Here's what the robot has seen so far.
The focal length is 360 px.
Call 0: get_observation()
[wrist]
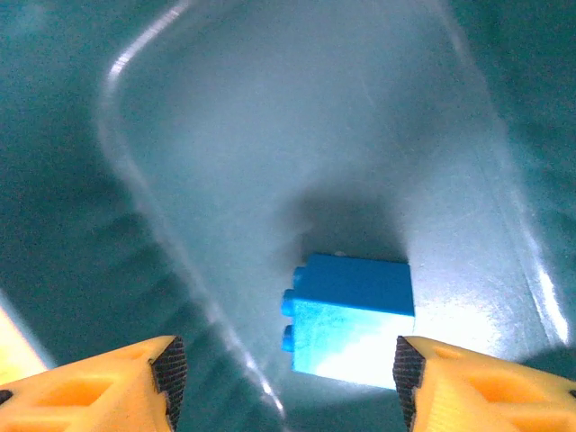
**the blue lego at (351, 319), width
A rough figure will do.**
42 mm.

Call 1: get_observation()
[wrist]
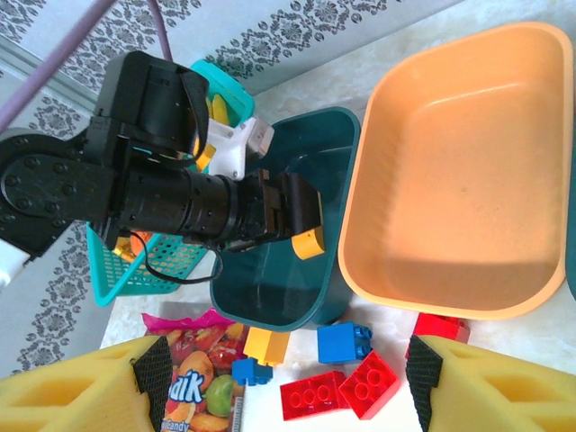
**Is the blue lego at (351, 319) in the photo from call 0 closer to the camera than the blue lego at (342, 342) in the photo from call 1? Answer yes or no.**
Yes.

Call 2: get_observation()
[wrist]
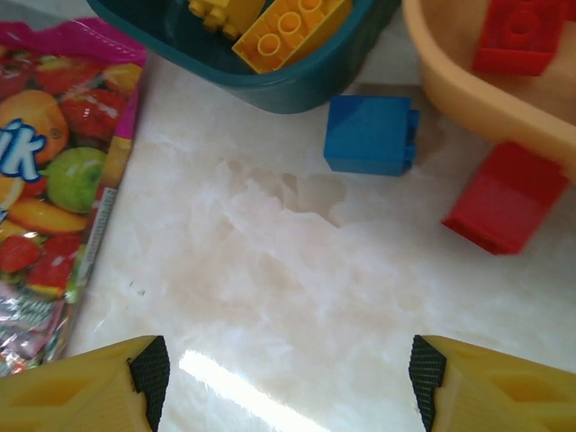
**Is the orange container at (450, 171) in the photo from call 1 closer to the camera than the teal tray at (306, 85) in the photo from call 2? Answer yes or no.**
No.

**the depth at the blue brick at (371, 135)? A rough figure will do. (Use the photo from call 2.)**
170 mm.

